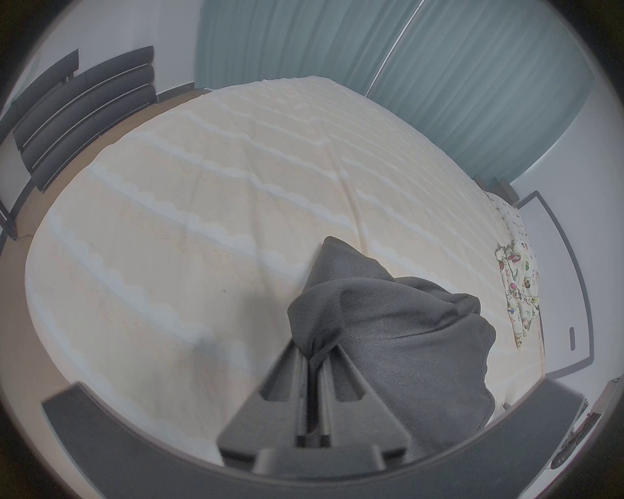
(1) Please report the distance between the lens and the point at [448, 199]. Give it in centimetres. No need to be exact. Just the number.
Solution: 38
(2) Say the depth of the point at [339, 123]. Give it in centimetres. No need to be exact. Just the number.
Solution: 34
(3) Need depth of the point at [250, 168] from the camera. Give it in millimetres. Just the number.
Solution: 178
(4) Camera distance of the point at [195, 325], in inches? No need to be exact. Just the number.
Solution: 4
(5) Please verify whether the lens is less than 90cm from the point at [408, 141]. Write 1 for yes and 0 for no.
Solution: 1
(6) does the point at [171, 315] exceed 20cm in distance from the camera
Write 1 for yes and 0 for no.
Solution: 0
